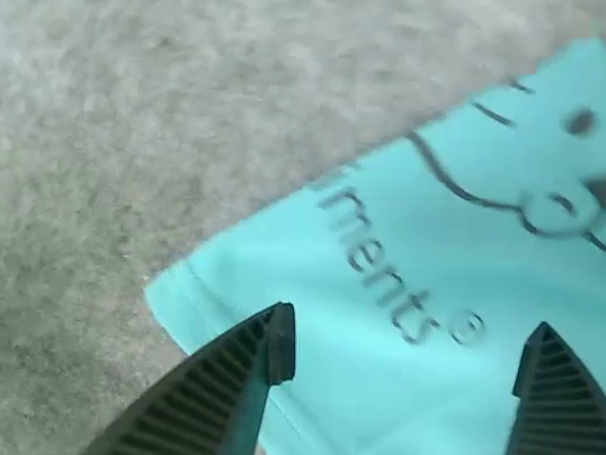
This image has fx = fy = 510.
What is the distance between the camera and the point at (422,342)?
roughly 192 millimetres
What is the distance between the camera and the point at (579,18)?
roughly 172 millimetres
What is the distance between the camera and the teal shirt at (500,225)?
roughly 184 millimetres
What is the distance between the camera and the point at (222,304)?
roughly 195 millimetres
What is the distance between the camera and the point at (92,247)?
roughly 195 millimetres
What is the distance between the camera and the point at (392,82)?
roughly 179 millimetres
